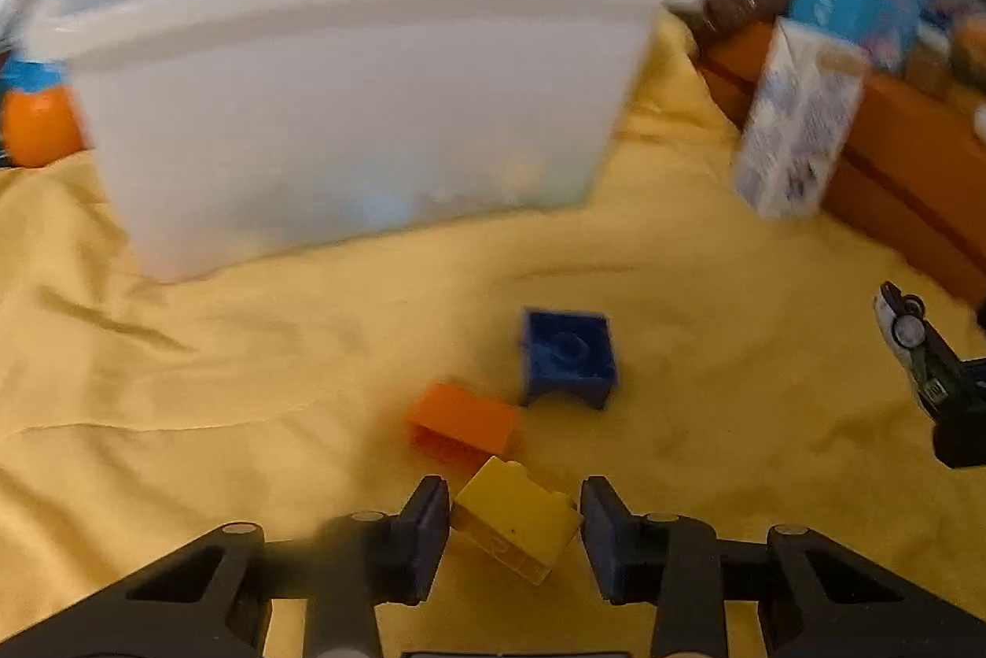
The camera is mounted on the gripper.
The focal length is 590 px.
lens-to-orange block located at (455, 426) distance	7.1 inches
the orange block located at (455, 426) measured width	1.2 inches
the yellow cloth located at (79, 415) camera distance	6.7 inches
